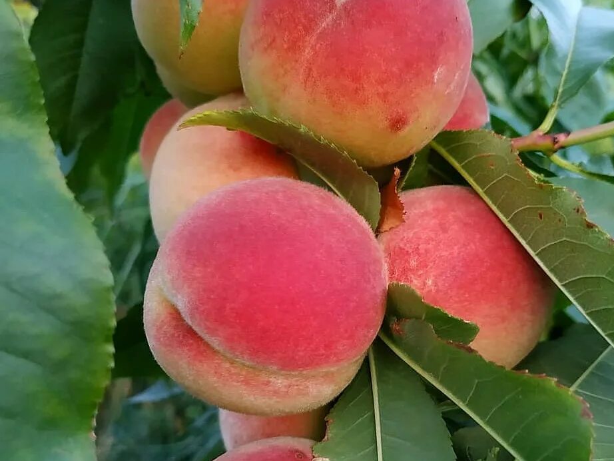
### Work out how far the green leaf at (585, 272) is from the camera's viewpoint. Report lengths in meters. A rough figure will do.
0.33 m.

### How wide is the peach at (266, 296) where the fingers would close on it in meters? A rough figure will do.
0.07 m.

### Let me know the depth of the peach at (266, 296). Report lengths in meters. A rough figure will do.
0.30 m.

